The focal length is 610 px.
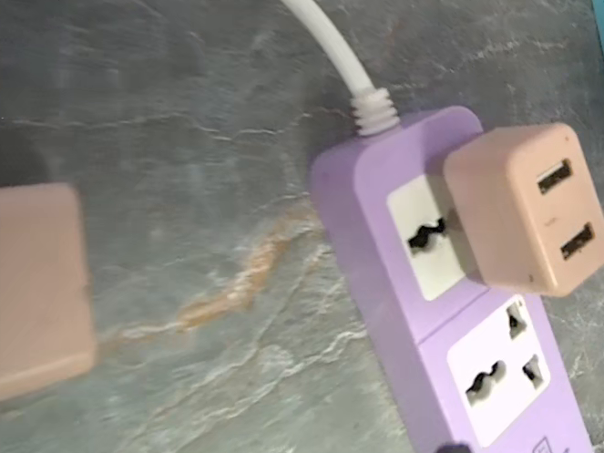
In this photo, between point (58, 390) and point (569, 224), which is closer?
point (569, 224)

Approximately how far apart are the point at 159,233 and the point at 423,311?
7.5 centimetres

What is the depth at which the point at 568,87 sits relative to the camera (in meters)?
0.248

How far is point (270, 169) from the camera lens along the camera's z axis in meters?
0.204

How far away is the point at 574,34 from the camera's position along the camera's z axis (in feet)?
0.815

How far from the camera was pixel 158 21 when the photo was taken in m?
0.192

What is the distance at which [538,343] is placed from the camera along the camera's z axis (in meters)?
0.208

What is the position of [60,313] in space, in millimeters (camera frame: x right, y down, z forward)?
(-47, 16, 164)

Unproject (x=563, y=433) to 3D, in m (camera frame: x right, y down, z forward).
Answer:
(0.090, 0.070, 0.213)

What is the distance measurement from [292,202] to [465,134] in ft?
0.187

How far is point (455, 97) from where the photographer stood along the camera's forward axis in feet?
0.744

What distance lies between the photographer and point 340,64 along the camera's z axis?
198 mm

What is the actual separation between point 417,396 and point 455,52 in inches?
4.53

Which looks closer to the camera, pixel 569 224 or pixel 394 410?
pixel 569 224

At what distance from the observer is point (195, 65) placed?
7.69 inches

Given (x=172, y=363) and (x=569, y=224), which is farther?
(x=172, y=363)

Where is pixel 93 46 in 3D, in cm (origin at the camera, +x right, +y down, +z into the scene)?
(-5.1, -4.5, 18.7)

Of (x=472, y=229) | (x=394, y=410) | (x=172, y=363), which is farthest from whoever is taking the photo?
(x=394, y=410)

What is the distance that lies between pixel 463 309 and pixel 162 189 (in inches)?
3.62

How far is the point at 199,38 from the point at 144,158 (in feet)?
0.115

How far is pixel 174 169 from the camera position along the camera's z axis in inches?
7.68

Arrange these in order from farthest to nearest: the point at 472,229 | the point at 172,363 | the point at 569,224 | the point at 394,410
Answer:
the point at 394,410 → the point at 172,363 → the point at 472,229 → the point at 569,224
